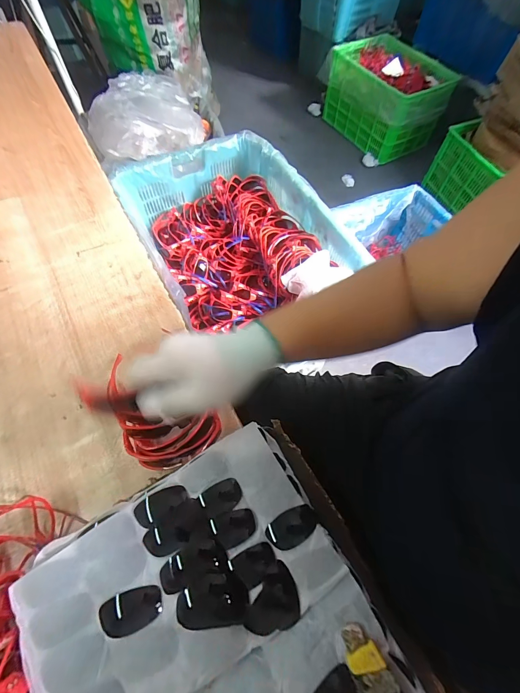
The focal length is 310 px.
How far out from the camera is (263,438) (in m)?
0.383

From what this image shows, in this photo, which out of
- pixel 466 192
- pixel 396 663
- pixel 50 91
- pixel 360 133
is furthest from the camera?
pixel 360 133

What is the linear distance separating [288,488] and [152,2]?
207.9 centimetres

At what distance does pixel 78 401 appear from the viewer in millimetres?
507

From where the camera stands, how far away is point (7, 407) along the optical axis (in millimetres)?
498

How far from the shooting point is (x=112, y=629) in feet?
1.000

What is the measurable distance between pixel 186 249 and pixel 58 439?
25.25 inches

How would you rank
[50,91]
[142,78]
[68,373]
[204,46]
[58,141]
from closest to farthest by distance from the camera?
[68,373], [58,141], [50,91], [142,78], [204,46]

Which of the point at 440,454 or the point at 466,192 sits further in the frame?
the point at 466,192

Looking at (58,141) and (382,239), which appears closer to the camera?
(58,141)

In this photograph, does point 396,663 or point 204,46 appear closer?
point 396,663

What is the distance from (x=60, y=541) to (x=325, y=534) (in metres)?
0.278

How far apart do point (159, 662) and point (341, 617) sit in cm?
17.2

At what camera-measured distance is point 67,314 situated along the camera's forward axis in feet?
1.910

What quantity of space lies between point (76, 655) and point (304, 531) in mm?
238

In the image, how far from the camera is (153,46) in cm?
156.2

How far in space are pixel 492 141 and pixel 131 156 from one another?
180.0cm

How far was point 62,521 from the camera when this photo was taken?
0.427m

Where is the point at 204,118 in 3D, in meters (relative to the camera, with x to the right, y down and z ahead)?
(-0.287, -1.188, 1.622)

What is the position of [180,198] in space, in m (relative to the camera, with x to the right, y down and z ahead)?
(-0.247, -0.456, 0.962)

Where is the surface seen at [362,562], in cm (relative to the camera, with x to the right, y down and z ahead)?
(12.7, 26.8, 38.6)

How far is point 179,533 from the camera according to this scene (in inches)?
13.58

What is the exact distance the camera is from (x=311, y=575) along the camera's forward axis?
0.321 metres
